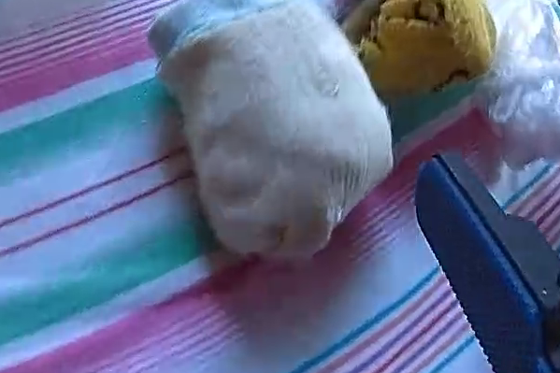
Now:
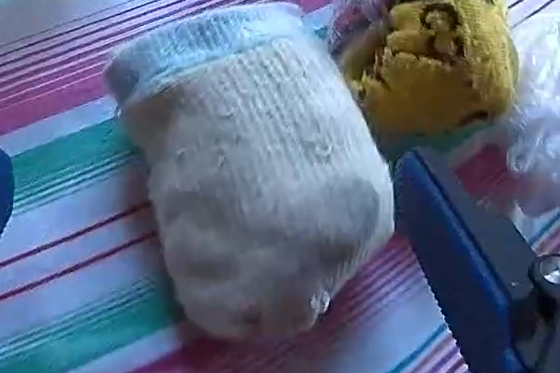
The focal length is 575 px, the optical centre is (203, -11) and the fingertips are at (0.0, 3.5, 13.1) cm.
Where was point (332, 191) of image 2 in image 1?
[340, 120]
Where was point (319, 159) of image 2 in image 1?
[329, 94]
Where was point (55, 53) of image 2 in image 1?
[102, 25]
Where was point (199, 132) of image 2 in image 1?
[229, 74]
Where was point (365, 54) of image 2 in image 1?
[363, 23]
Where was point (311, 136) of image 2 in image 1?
[322, 75]
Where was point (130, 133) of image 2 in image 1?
[168, 84]
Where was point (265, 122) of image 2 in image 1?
[284, 64]
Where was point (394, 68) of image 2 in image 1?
[387, 31]
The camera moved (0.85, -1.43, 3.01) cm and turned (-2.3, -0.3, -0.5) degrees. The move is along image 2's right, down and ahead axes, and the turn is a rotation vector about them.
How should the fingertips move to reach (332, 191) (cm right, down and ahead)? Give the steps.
Same point in image 1: (340, 120)
Lens distortion: large, but it mostly cancels out here
With the camera's turn undone = (340, 120) rotated by (2.3, 0.3, 0.5) degrees = (341, 97)
Parallax in y = 97 − 191 = -94 px
Pixels from centre = 97 − (-11) = 108 px
Depth = (focal length × move down − pixels from centre × move ahead) / parallax = (575 × (-1.43) − 108 × 3.01) / (-94) = (-822.25 − 325.08) / (-94) = -1147.33 / (-94) = 12.2 cm
Right of the camera ≈ 2.9 cm
Down from the camera ≈ 4.6 cm
Offset = (right, down, depth) − fingertips = (2.9, 4.6, 12.2) − (0.0, 3.5, 13.1) = (2.9, 1.1, -0.9) cm
Is that point where the fingertips would close? maybe
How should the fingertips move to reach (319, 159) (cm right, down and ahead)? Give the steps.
Same point in image 1: (329, 94)
Lens distortion: small
With the camera's turn undone = (329, 94) rotated by (2.3, 0.3, 0.5) degrees = (331, 72)
Parallax in y = 72 − 159 = -87 px
Pixels from centre = 72 − (-11) = 83 px
Depth = (focal length × move down − pixels from centre × move ahead) / parallax = (575 × (-1.43) − 83 × 3.01) / (-87) = (-822.25 − 249.83) / (-87) = -1072.08 / (-87) = 12.3 cm
Right of the camera ≈ 2.6 cm
Down from the camera ≈ 3.8 cm
Offset = (right, down, depth) − fingertips = (2.6, 3.8, 12.3) − (0.0, 3.5, 13.1) = (2.6, 0.3, -0.8) cm
Is that point where the fingertips would close? maybe
